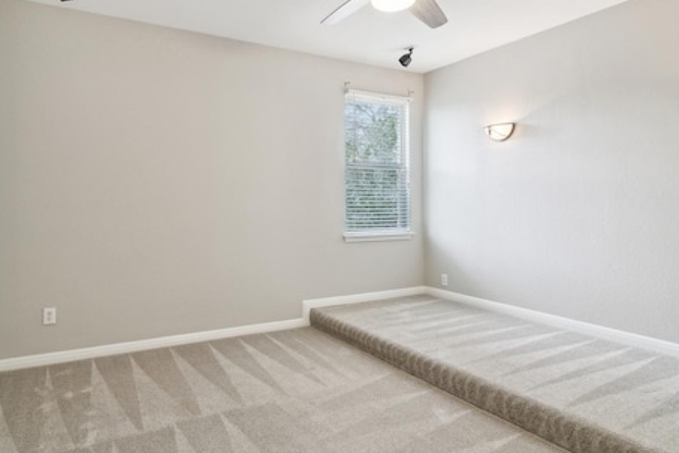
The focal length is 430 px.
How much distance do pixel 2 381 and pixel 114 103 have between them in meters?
2.15

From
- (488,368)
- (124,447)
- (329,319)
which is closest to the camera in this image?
(124,447)

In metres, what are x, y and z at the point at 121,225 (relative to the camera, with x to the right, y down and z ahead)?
(-1.76, -0.01, 3.42)

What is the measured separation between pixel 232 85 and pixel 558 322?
3550 millimetres

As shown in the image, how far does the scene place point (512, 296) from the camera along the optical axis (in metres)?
4.27

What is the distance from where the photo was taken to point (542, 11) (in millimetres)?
3473

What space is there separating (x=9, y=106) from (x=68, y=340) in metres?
1.78

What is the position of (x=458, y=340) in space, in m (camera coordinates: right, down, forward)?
(0.91, 0.88, 3.46)

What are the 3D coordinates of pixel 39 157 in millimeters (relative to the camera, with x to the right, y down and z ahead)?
(-2238, -512, 3109)

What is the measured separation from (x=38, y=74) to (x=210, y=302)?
2.23 m

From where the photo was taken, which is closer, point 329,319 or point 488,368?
point 488,368

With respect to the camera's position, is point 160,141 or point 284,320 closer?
point 160,141

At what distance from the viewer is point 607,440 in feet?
6.91

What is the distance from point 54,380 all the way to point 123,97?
84.8 inches

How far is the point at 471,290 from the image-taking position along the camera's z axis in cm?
467

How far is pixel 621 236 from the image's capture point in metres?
3.46

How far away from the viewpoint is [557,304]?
3.91 m

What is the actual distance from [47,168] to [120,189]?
52 cm

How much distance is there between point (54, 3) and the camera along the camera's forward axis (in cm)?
310

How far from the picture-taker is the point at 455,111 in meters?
4.76

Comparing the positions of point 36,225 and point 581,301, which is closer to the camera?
point 36,225

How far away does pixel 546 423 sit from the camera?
7.65 feet

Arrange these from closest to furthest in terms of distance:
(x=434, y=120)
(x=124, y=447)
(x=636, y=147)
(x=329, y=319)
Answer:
(x=124, y=447) < (x=636, y=147) < (x=329, y=319) < (x=434, y=120)
